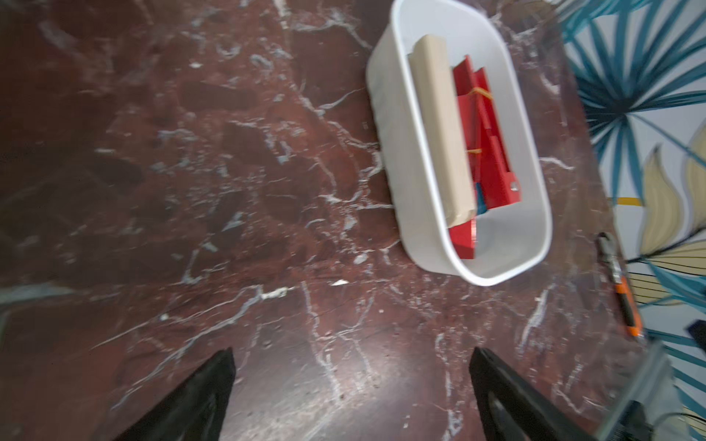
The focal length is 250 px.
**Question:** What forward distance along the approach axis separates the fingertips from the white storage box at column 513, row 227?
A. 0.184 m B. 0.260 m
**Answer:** A.

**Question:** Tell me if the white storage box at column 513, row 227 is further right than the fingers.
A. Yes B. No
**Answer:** A.

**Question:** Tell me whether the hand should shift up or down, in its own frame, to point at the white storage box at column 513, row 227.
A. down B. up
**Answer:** A.

